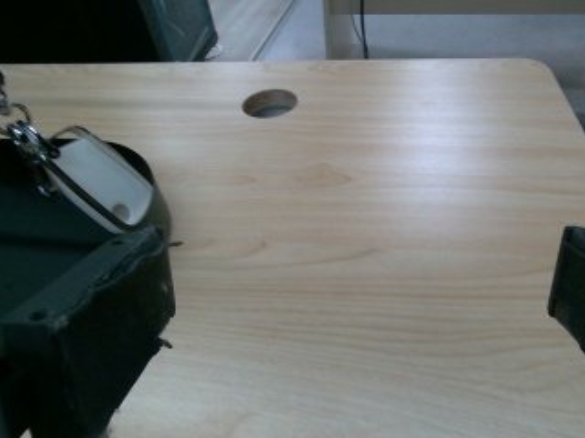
**When you look at this picture and think about how far things are from the camera, which would you say is nearer, point column 276, row 134 or point column 421, row 172?**
point column 421, row 172

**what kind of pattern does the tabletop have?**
light wood grain

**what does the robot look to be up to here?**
maybe picking up or placing a keychain

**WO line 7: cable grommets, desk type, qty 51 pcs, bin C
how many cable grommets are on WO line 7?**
51 pcs

**How far back from the lens is point column 476, row 230?**
around 22.6 cm

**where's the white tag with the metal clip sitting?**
It's resting on the edge of the black container at the left of the table.

**Can you tell how far the keychain at column 79, row 177 is from the camera?**
around 23.1 cm

